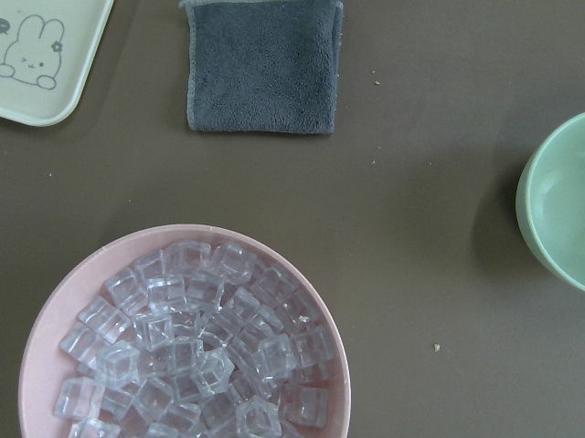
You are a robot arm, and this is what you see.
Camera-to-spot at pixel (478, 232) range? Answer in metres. About 0.344 meters
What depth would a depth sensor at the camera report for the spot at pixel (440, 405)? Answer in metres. About 0.334 meters
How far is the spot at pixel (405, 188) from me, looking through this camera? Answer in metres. About 0.351 meters
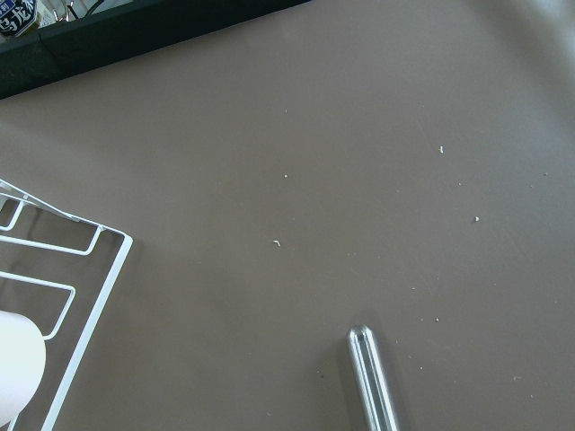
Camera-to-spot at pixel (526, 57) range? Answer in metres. About 0.415 meters
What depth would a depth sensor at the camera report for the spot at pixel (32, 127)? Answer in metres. About 0.408 meters
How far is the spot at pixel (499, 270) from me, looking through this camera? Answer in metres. About 0.357 meters
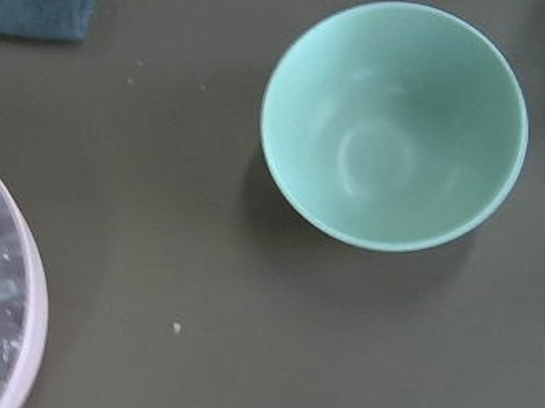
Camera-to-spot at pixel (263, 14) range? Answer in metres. About 0.492 meters
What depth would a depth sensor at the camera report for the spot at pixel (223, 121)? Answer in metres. About 0.473 meters
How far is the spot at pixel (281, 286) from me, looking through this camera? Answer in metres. About 0.441 meters
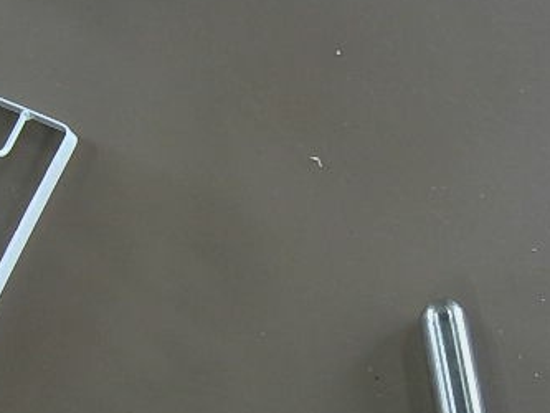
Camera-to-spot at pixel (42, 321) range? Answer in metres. About 0.397 meters
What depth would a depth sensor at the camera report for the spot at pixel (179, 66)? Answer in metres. About 0.426 meters
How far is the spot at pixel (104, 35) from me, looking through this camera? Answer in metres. About 0.433 meters
